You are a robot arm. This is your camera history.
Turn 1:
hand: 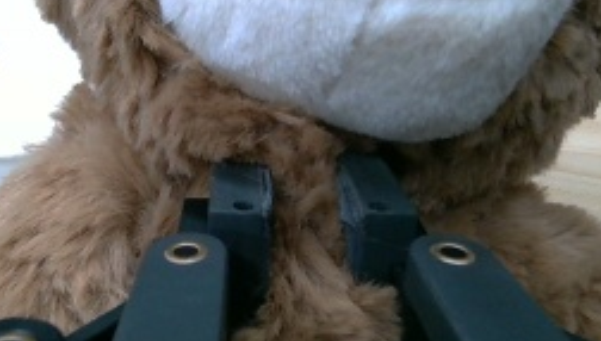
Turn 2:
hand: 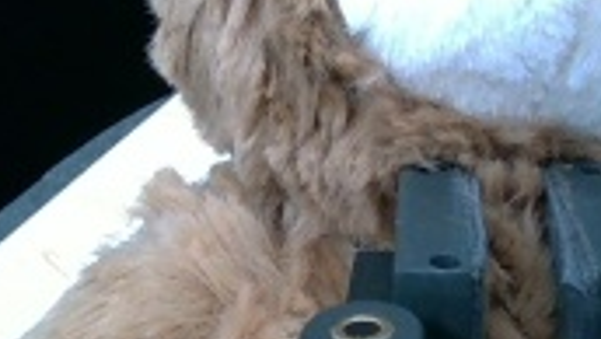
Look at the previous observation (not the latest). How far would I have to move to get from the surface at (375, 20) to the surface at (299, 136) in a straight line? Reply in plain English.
About 2.5 centimetres apart.
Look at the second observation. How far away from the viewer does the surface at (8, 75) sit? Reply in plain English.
Estimated at 95.9 centimetres.
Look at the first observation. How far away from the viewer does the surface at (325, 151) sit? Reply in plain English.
Maybe 9.7 centimetres.
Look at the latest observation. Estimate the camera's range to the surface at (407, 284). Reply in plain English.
Estimated at 7.7 centimetres.
